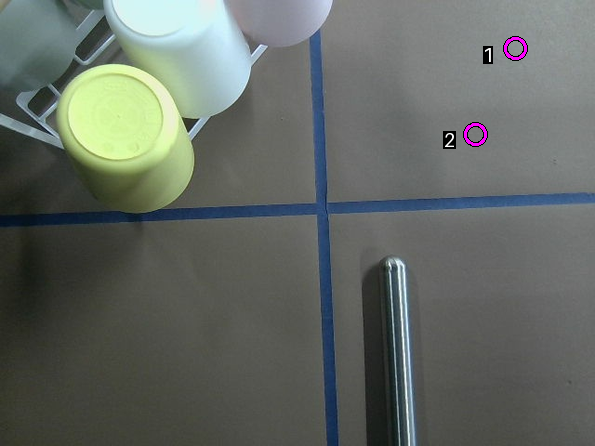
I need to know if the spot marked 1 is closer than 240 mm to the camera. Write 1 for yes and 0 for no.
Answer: 0
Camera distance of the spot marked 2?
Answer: 376 mm or so.
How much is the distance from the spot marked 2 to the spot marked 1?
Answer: Looks like 85 mm.
